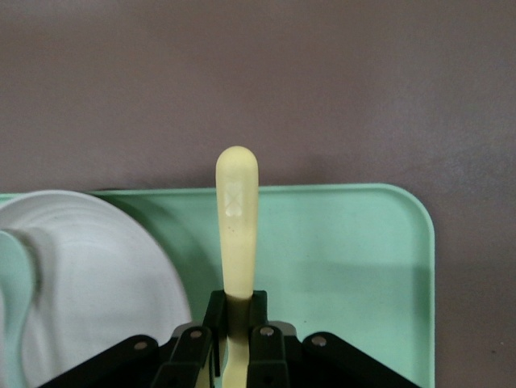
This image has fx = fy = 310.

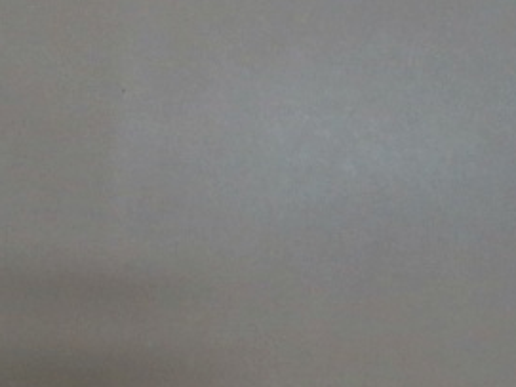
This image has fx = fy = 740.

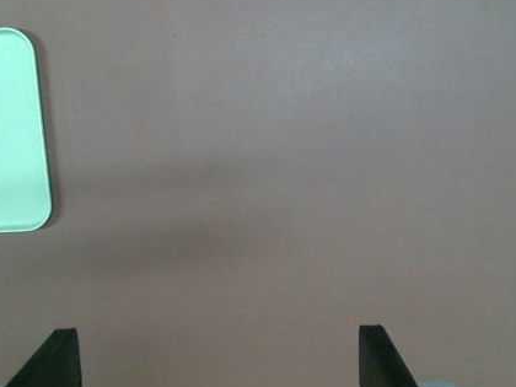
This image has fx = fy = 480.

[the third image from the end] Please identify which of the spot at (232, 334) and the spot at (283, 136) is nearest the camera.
The spot at (232, 334).
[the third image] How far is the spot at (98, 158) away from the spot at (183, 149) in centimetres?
11.3 cm.
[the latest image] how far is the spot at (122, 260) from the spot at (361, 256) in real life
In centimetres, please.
32.3 cm.
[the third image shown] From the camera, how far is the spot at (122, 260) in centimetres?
64.9 cm.
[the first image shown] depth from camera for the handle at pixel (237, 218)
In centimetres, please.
13.4 cm.
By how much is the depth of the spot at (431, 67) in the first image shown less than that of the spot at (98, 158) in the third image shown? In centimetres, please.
42.4 cm.
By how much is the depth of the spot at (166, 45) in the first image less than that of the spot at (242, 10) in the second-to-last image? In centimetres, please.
39.7 cm.
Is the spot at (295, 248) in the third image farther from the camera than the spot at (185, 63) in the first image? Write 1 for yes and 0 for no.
1
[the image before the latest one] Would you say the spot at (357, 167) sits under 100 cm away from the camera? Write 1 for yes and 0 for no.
1
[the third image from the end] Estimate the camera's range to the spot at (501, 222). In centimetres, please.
19.7 cm.
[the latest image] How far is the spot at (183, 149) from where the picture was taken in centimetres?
62.1 cm.
